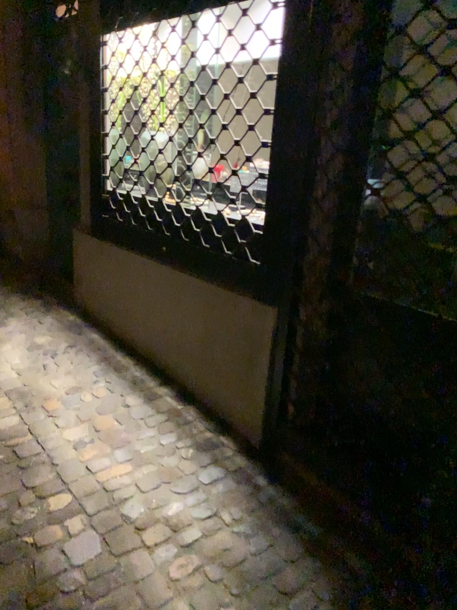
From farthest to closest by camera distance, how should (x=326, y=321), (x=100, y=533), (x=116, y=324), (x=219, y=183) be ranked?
(x=116, y=324)
(x=219, y=183)
(x=326, y=321)
(x=100, y=533)

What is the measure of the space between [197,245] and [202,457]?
3.23 ft

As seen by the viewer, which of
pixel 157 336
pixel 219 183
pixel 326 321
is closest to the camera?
pixel 326 321

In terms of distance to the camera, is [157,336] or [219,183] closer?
[219,183]

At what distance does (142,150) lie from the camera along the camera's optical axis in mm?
2666

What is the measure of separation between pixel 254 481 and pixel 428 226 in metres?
1.18

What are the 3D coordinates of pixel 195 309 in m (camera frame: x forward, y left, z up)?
(2.47, 0.16, -0.06)

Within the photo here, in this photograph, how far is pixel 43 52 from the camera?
3.94 meters

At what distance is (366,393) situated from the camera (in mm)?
1921

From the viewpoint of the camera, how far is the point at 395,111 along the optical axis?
1.54m

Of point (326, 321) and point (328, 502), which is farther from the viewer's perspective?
point (326, 321)

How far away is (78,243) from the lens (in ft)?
11.2

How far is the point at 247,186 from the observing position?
2.12 m

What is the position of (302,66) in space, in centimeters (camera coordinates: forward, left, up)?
(176, -26, 81)

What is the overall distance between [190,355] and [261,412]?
53cm

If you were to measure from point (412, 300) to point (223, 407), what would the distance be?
43.1 inches

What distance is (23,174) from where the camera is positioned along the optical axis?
4.30m

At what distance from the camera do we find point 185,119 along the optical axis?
2367mm

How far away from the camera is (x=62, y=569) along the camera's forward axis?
5.08ft

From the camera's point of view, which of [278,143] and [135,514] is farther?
[278,143]

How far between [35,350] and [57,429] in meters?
0.79

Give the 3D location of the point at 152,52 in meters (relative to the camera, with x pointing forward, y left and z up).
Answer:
(2.49, 0.37, 1.22)

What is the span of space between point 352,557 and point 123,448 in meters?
0.99
